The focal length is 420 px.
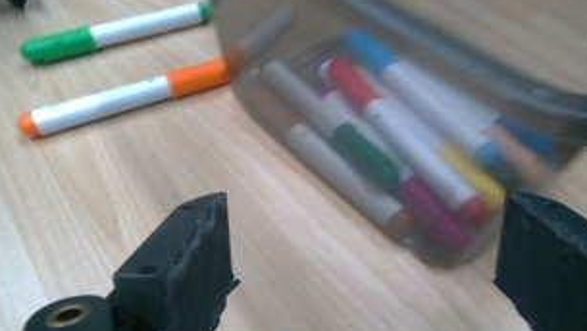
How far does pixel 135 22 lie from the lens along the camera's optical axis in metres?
0.327

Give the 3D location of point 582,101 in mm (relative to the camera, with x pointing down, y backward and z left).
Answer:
(-17, -106, -77)

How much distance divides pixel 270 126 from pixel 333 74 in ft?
0.307

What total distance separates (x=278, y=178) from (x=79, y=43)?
0.181m

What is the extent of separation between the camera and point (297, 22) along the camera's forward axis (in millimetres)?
177

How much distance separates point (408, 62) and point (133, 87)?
20.7cm

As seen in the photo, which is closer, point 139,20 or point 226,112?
point 226,112

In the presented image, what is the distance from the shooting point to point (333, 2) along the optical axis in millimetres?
139

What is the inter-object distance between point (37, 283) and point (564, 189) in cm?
29.6

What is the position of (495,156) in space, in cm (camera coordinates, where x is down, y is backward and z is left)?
(-0.3, -13.9, -7.0)

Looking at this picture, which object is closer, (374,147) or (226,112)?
(374,147)

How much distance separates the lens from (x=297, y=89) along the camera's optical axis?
21.2 centimetres

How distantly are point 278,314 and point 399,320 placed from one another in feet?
0.192

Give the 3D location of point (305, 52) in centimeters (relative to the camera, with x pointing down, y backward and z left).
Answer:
(-4.9, -18.6, -0.5)

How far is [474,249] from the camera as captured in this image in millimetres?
194

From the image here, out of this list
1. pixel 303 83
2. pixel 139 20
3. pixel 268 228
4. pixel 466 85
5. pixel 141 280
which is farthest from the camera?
pixel 139 20

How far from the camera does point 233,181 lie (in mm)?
249

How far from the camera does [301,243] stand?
0.730 ft

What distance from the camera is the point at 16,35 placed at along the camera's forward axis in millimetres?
340

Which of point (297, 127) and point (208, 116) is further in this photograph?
point (208, 116)

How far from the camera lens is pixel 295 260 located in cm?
21.6

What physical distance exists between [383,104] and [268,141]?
0.119 m

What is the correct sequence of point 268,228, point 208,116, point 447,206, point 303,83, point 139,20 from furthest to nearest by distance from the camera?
point 139,20
point 208,116
point 268,228
point 303,83
point 447,206
